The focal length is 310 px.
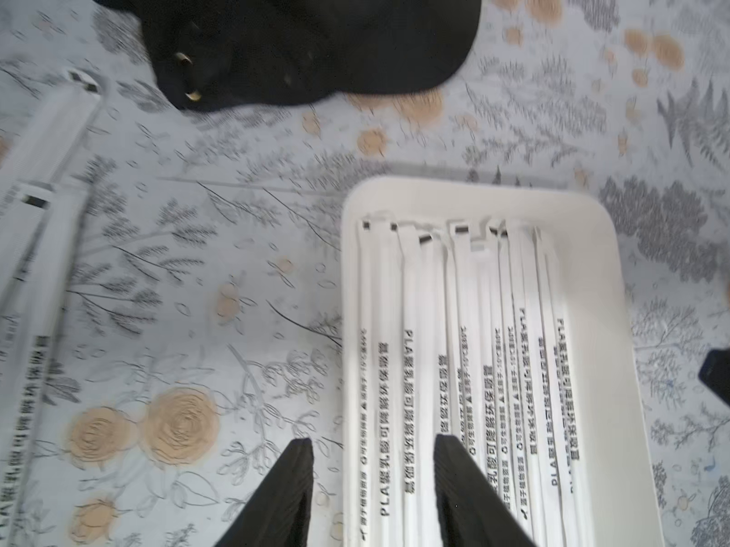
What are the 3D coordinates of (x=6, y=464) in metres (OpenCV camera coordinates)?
(-0.177, 0.088, 0.153)

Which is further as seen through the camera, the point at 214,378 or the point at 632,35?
the point at 632,35

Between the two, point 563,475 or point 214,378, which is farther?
point 563,475

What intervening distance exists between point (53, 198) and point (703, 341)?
47.6cm

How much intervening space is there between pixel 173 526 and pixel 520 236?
0.271m

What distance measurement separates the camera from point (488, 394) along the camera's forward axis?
20.0 centimetres

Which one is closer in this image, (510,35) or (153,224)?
(153,224)

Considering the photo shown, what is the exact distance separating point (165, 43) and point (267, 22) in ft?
0.191

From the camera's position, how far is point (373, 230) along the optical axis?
202 mm

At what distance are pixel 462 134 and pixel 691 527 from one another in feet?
1.058

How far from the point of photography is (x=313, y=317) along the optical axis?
0.642 ft

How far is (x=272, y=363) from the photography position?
0.186 metres

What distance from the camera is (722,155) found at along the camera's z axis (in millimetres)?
298

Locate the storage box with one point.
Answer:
(471, 189)

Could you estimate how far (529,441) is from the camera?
201 mm

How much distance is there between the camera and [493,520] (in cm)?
6.2

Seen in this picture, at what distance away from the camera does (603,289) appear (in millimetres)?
208

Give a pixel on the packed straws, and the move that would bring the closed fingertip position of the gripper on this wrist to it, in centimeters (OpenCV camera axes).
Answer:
[471,332], offset (7.0, -1.4, 11.0)

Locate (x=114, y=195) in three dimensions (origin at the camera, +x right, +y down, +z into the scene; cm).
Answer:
(-14.8, -4.3, 18.4)
